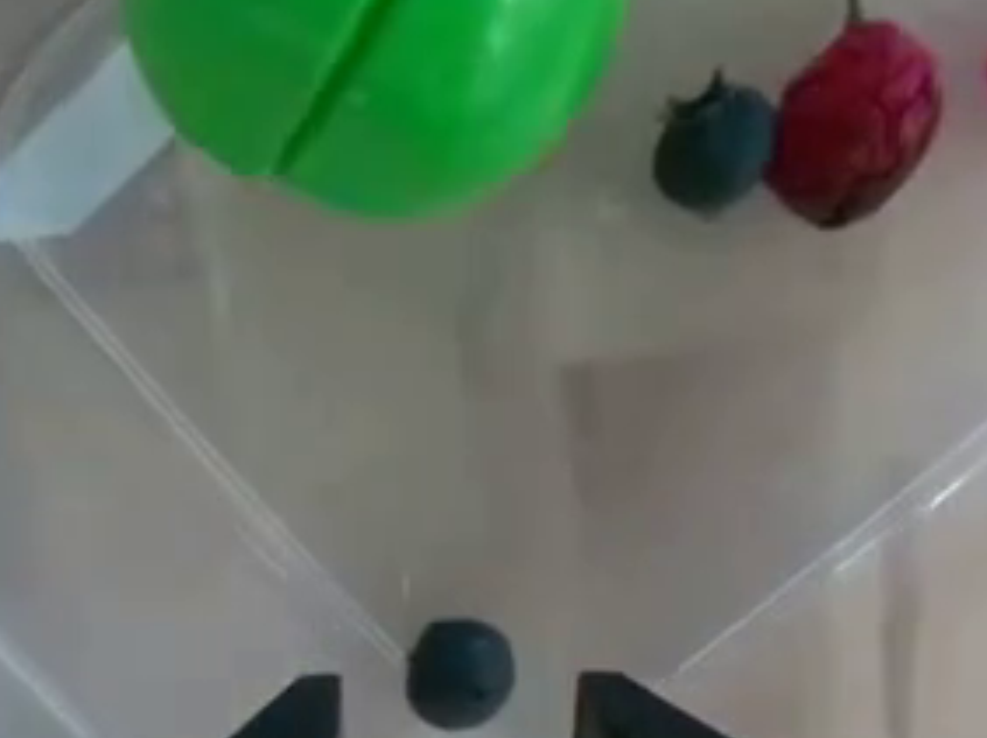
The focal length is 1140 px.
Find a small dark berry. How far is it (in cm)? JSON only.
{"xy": [456, 666], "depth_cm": 16.3}
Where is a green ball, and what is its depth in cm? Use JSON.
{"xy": [379, 22], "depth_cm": 10.7}
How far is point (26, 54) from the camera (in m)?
0.144
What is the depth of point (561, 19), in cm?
11.3
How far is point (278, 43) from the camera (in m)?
0.108
